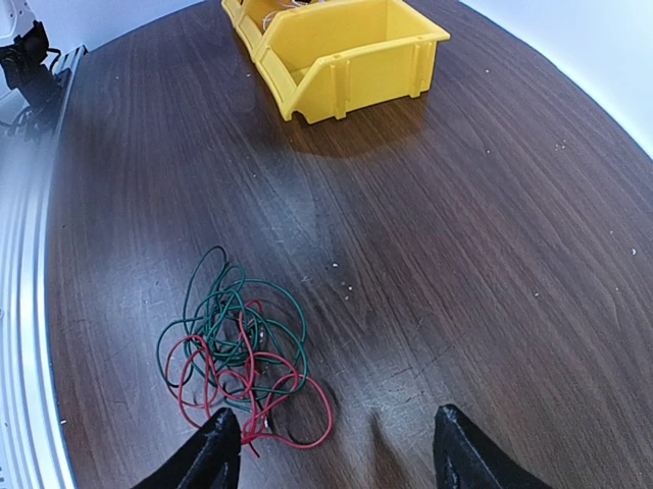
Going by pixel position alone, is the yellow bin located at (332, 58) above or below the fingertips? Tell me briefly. In the 2D image, the yellow bin located at (332, 58) is above the fingertips.
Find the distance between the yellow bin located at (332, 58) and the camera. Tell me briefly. 10.5 inches, roughly.
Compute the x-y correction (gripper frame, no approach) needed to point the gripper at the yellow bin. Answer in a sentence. 0.1 inches to the left and 4.9 inches up should do it.
